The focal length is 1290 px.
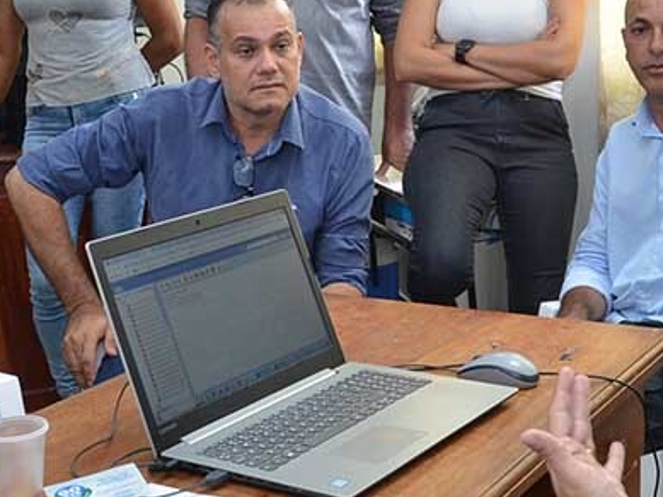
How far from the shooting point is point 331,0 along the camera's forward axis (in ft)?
11.0

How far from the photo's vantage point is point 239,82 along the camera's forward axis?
7.99 feet

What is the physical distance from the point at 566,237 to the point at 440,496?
1779mm

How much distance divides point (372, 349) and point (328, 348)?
16 centimetres

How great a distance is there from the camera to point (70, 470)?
1.59 meters

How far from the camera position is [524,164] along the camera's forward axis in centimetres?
312

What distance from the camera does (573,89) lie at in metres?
3.66

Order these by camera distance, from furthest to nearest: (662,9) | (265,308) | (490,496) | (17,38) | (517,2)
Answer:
(17,38) → (517,2) → (662,9) → (265,308) → (490,496)

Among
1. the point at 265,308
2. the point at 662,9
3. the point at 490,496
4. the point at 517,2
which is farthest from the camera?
the point at 517,2

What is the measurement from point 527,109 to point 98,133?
1088 millimetres

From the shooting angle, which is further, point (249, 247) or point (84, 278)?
point (84, 278)

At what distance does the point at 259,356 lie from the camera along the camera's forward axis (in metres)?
1.72

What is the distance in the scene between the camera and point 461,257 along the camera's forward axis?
3.05m

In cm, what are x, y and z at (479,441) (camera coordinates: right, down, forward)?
(18, 24, 161)

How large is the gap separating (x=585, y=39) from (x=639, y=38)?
0.98 metres

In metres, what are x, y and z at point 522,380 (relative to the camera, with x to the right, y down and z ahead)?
(0.26, 0.18, 1.79)

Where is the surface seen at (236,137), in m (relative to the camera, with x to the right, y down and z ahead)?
(-0.18, -0.22, 2.52)

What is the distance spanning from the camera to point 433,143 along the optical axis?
3.16m

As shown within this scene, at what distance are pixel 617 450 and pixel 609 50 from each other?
91.5 inches

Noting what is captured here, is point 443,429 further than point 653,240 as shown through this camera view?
No

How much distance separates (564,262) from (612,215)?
17.0 inches

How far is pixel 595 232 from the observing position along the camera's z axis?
2.78 meters

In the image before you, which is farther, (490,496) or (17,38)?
(17,38)
